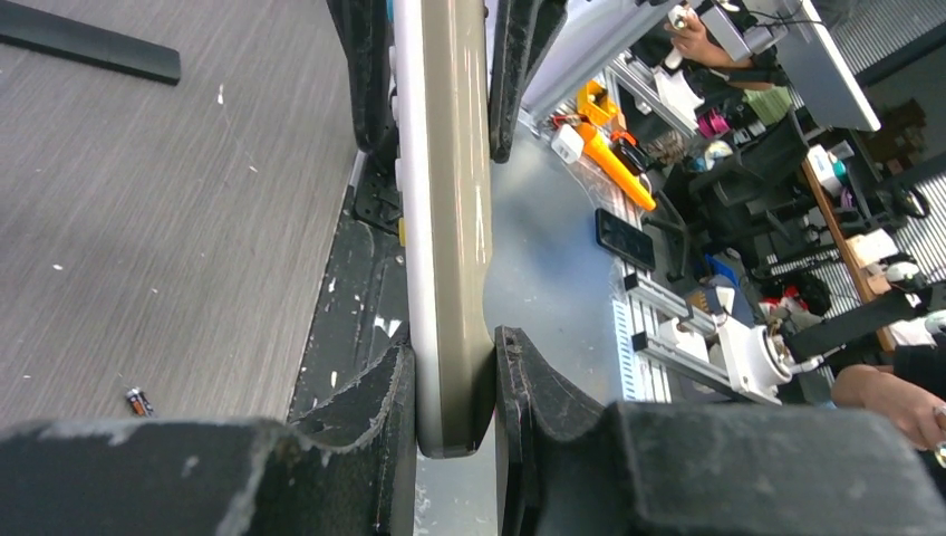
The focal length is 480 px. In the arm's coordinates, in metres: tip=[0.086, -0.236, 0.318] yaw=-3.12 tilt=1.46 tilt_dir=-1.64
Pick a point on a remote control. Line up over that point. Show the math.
Remote control: at (446, 201)
Where the gripper would land: (225, 469)
Gap right in the picture ≈ -0.033 m (measured parallel to the ground, though from here the point appears right of the landing spot)
Gap up in the picture ≈ 0.008 m
Picture right, in the arm's axes = (cos(yaw), sin(yaw)) = (cos(-3.12), sin(-3.12)) = (-1.000, -0.022)
Picture up, in the arm's axes = (-sin(yaw), cos(yaw)) = (0.022, -1.000)
Move = gap right × picture right + gap up × picture up = -0.033 × (-1.000, -0.022) + 0.008 × (0.022, -1.000) = (0.033, -0.007) m
Target = tip + move = (0.086, -0.236) + (0.033, -0.007) = (0.119, -0.243) m
Distance to move = √(0.033² + (-0.007)²) = 0.034 m
Lined up before moving (within 0.02 m)? 0.034 ≥ 0.02, so no
